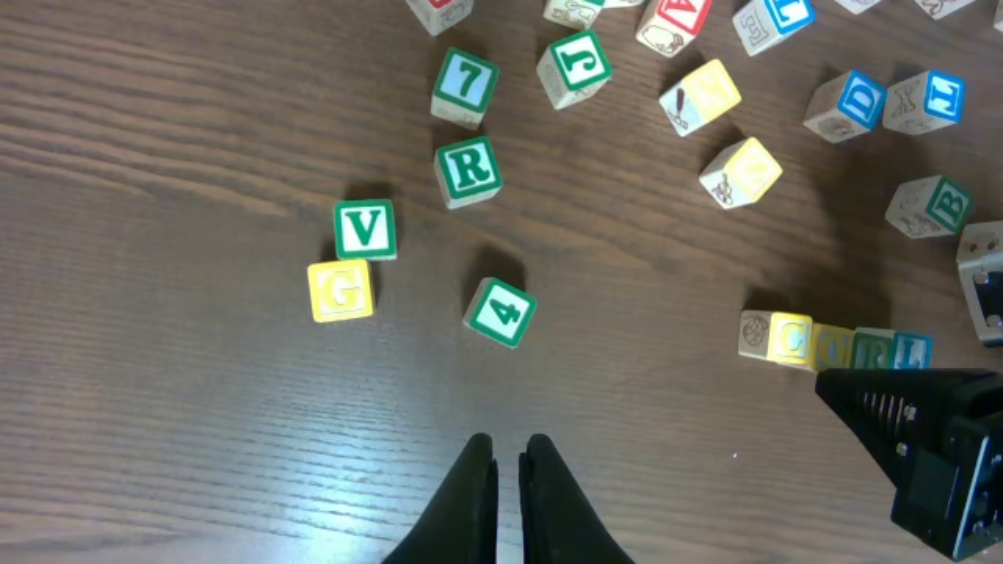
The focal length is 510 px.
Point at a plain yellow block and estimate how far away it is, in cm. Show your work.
Location: (339, 279)
Opposite edges: (311, 294), (370, 287)
Apparent size = √((370 − 311)² + (294 − 287)²) = 59 px
True size ≈ 3.0 cm
Depth = focal length × true size / apparent size = 510 × 3.0 / 59 = 25.9 cm
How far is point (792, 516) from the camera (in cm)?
34.6
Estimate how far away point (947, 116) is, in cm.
33.6
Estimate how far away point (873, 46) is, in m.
0.364
